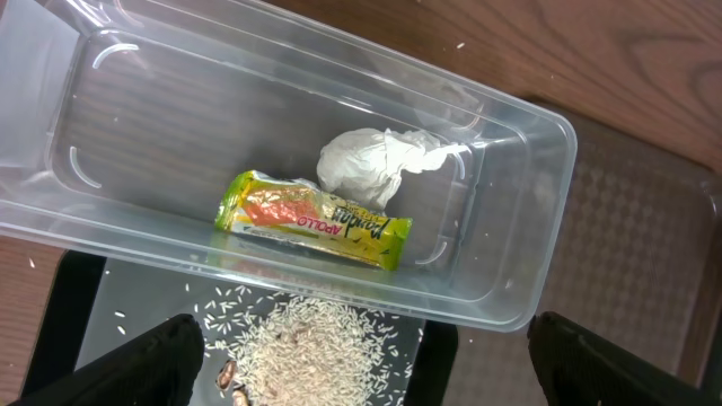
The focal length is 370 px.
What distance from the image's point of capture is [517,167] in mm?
253

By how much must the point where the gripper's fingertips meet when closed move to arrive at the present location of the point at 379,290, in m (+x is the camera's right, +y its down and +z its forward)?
(0.010, 0.019, 0.128)

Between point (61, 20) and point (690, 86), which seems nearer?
point (61, 20)

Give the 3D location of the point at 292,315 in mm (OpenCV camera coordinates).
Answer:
(-56, 87, 286)

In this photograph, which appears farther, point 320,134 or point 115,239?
point 320,134

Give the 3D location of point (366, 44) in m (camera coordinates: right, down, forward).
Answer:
(0.001, -0.081, 0.187)

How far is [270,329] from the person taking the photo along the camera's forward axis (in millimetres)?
283

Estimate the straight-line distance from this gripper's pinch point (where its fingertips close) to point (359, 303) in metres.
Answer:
0.110

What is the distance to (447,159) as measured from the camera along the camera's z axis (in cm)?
30.9

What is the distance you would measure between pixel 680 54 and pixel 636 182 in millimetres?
140

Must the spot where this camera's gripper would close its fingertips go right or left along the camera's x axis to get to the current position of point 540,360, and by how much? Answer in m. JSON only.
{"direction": "right", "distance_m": 0.046}

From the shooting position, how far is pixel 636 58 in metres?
0.356

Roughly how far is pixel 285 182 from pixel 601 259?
0.312 m

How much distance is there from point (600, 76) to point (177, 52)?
1.213ft

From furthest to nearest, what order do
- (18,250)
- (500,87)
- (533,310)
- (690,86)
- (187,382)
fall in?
(690,86)
(500,87)
(18,250)
(533,310)
(187,382)

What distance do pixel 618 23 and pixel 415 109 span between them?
0.237m

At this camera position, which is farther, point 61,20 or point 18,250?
point 18,250

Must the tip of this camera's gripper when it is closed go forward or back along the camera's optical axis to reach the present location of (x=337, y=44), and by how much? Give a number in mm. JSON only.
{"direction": "forward", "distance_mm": 94}

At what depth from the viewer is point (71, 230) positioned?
17.2cm

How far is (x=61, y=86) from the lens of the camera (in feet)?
0.766

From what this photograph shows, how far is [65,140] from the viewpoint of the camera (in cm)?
24.6

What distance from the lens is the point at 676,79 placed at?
36.8 cm

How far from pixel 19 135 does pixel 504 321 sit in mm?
302

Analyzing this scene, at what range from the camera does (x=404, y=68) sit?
0.200 meters

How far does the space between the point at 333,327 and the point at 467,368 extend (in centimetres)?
13.0

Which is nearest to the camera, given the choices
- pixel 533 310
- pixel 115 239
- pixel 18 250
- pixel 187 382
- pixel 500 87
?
pixel 187 382

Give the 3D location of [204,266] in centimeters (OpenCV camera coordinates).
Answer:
(-7.7, 3.0, 17.6)
